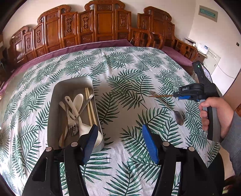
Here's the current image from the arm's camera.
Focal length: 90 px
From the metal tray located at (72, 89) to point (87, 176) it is 254mm.
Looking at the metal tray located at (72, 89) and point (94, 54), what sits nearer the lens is the metal tray located at (72, 89).
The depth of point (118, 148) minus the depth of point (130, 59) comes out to -258mm.
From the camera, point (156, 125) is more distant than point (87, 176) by 91mm.
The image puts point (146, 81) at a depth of 346mm.
